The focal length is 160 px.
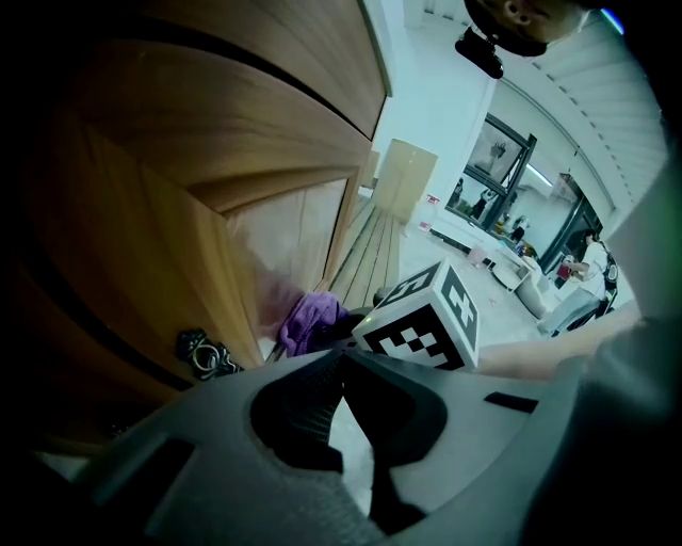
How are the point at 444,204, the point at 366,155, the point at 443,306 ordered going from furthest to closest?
the point at 444,204 > the point at 366,155 > the point at 443,306

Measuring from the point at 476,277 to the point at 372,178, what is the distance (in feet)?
5.977

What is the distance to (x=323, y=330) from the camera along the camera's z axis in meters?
0.199

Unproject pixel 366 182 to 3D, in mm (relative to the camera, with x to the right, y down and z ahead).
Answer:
(338, -1167, 1998)

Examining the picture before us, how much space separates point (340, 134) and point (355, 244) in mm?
1040

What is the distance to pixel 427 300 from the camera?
88 mm

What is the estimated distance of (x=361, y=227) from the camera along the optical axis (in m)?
1.165

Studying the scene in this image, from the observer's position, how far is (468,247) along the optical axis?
2.020 metres

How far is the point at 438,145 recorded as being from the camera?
1.493 metres

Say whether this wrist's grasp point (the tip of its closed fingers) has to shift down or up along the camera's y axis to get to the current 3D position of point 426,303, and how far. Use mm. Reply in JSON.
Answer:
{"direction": "up", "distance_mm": 33}

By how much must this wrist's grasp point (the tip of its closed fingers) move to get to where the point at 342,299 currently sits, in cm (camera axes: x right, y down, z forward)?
(0.0, 8.4, 62.6)

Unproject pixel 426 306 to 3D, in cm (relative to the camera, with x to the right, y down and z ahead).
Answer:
(5.2, 2.2, 8.9)

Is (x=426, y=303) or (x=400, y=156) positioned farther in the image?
(x=400, y=156)

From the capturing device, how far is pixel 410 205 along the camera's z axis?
197.8 centimetres

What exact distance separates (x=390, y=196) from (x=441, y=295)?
2242 mm

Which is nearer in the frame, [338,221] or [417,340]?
[417,340]

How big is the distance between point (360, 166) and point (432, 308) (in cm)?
19.9

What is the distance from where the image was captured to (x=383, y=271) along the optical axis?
0.993 m

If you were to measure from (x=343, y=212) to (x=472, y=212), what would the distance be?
2.797 meters

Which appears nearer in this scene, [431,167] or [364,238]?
[364,238]

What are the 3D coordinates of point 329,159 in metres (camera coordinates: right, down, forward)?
(-0.009, -0.089, 0.115)

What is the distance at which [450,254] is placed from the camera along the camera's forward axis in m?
1.836

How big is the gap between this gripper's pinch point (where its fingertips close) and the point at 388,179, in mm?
2259

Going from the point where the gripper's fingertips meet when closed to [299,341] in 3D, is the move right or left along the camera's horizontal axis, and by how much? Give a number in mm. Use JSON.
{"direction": "left", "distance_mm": 58}

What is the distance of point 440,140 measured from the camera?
1451 millimetres

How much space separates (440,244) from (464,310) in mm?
2279

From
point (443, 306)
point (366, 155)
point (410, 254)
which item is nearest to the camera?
point (443, 306)
